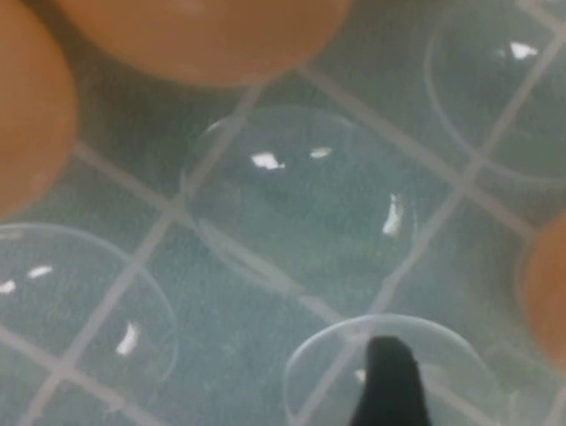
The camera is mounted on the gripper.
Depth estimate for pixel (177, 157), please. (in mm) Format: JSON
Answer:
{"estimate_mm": 161}
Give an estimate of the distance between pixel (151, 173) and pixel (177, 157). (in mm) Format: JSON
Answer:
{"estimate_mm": 7}
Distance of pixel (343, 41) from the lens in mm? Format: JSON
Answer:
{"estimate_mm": 165}
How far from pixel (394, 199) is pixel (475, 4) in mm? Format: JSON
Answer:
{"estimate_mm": 46}
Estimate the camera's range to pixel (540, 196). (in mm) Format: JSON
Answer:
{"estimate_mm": 172}
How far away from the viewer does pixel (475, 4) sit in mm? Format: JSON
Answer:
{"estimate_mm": 168}
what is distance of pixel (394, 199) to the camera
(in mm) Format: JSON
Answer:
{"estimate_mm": 168}
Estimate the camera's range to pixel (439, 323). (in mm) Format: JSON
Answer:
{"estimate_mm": 170}
